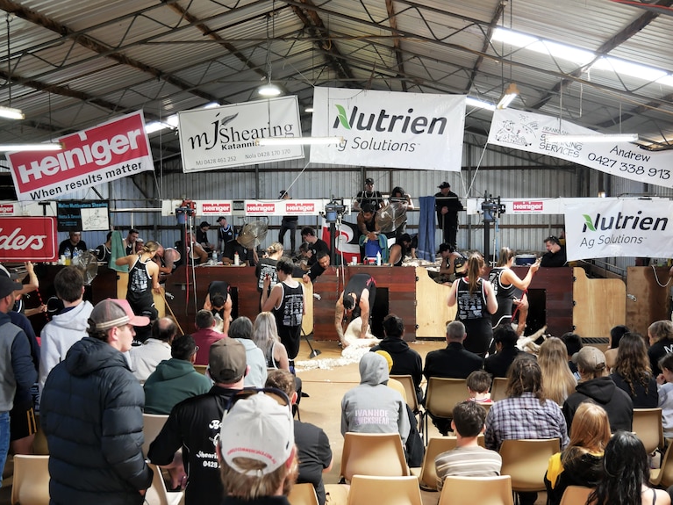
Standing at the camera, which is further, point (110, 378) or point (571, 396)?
point (571, 396)

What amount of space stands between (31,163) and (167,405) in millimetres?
7395

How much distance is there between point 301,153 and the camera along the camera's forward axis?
399 inches

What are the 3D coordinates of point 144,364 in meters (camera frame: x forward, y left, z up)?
(4.72, 1.38, -0.80)

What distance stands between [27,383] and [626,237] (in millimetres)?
9006

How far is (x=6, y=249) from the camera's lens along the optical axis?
22.6ft

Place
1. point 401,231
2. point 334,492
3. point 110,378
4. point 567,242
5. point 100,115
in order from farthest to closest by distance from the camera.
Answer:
point 100,115
point 401,231
point 567,242
point 334,492
point 110,378

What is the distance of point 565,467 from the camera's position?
3.19 meters

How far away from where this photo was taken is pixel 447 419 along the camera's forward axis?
5.43 m

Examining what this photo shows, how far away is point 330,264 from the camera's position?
10.9 metres

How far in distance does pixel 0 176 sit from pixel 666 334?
1548 centimetres

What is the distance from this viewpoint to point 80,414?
2.62 metres

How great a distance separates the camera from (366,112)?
9.51m

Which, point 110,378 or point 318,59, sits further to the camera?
point 318,59

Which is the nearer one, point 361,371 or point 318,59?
point 361,371

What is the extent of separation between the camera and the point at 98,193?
1910 centimetres

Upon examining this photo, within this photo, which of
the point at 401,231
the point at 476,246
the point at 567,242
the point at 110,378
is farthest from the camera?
the point at 476,246

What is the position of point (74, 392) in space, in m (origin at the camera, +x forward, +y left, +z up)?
(2.64, 1.06, -0.56)

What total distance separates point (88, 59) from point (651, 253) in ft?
31.7

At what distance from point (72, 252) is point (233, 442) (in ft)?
38.6

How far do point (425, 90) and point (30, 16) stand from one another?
11.4 meters

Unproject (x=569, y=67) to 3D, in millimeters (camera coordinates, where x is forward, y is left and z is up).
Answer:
(11274, -3993, 3180)

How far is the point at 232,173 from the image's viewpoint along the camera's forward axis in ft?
73.7
